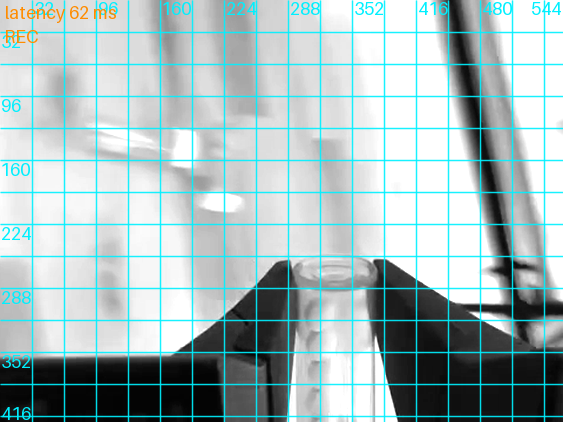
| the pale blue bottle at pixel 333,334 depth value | 9.3 cm. |
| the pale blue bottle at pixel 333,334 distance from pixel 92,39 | 26.1 cm. |
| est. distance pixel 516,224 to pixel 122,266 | 50.2 cm. |
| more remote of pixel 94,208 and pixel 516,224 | Pixel 516,224. |
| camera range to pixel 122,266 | 24.6 cm. |
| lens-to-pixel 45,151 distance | 23.4 cm. |
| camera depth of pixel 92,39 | 25.9 cm. |
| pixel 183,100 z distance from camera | 28.6 cm. |
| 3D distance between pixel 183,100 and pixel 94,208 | 10.2 cm. |
